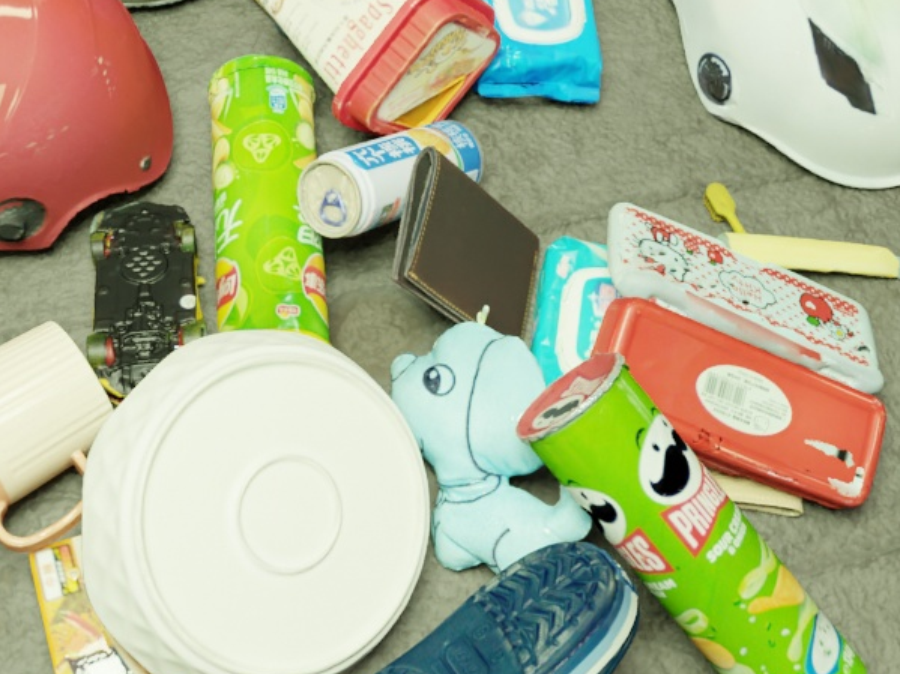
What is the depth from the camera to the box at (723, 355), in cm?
84.8
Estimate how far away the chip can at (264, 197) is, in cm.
87.8
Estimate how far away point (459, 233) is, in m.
0.860
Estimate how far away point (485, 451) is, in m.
0.794
